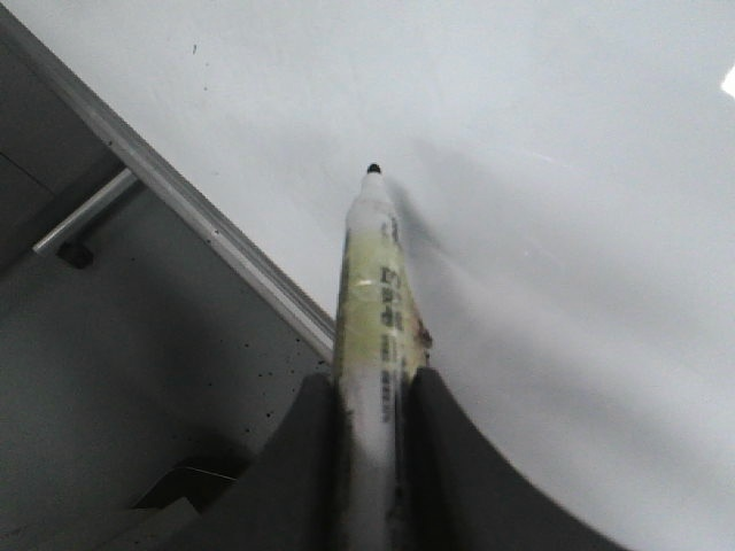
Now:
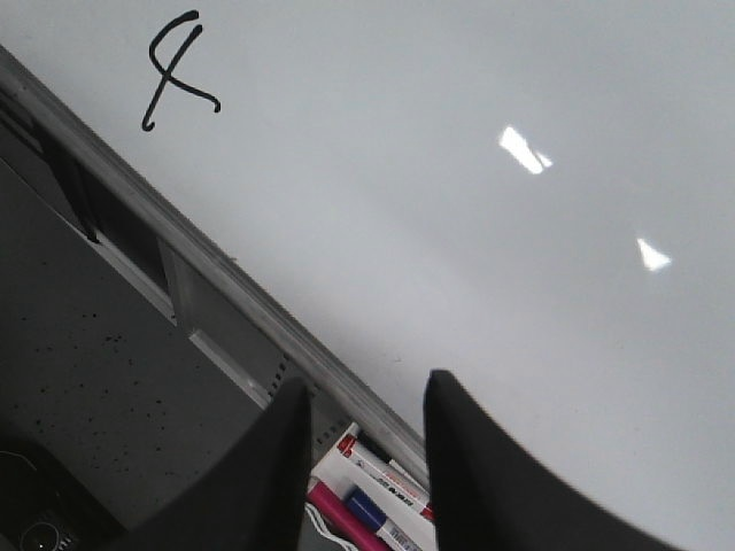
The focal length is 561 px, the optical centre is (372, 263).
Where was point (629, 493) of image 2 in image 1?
out of view
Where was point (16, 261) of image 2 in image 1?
[233, 289]
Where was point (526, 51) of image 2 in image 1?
out of view
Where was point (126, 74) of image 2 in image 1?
[330, 219]
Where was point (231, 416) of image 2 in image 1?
hidden
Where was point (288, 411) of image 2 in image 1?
on the gripper
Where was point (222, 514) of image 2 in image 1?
on the gripper
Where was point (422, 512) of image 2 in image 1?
out of view
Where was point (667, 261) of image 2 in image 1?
out of view
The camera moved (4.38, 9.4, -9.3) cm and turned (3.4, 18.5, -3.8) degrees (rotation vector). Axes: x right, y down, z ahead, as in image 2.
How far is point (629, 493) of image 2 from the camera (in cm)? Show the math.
Same point in image 1: out of view, so can't triangulate
Estimated depth ~ 26.3 cm
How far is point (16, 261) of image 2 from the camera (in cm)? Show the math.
Same point in image 1: (233, 289)
Lens distortion: small
Corrected for the turn = (233, 289) rotated by (-3.4, -18.5, 3.8) degrees = (12, 312)
Parallax in y = 312 - 261 = 51 px
Pixels from centre = 312 - 263 = 49 px
Depth = (focal length * move down - pixels from centre * move ahead) / parallax = (561 * 9.4 - 49 * (-9.3)) / 51 = (5273.4 - (-455.7)) / 51 = 5729.1 / 51 = 112.3 cm
